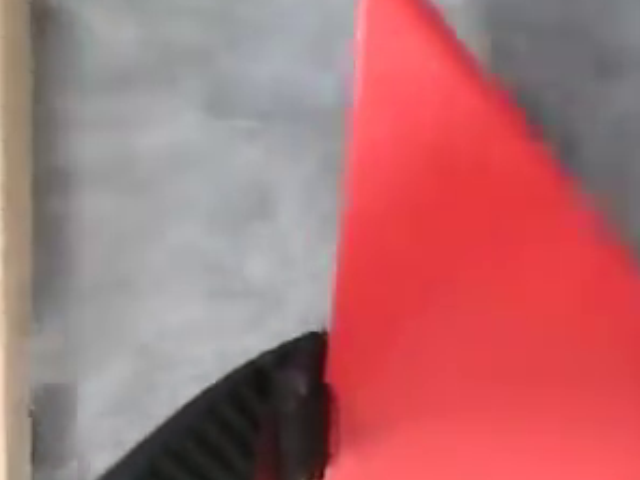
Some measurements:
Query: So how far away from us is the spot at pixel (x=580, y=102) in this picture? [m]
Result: 0.122 m
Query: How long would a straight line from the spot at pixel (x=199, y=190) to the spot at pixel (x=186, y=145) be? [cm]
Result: 0.7 cm
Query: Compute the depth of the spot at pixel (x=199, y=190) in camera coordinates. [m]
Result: 0.137 m
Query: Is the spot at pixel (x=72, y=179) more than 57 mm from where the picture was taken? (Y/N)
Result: Y
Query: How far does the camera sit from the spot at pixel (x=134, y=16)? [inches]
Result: 4.9 in
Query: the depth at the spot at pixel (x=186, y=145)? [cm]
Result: 13.4 cm
